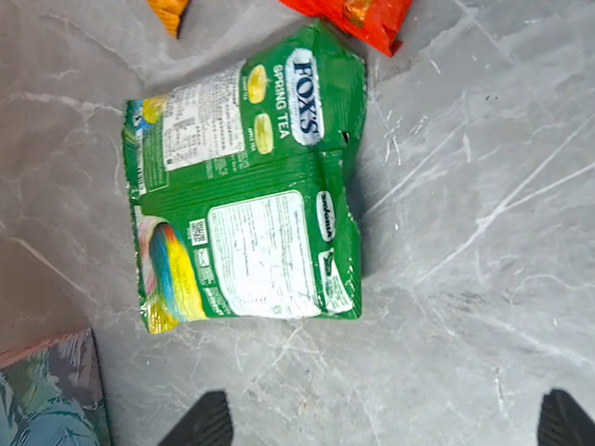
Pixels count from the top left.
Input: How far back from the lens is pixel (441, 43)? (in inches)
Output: 7.5 inches
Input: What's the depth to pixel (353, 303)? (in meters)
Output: 0.215 meters
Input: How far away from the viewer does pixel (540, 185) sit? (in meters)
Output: 0.172 meters
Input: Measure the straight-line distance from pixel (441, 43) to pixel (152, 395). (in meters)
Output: 0.293 meters
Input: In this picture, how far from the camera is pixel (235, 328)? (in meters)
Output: 0.298 meters
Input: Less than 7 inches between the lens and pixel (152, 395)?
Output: Nope
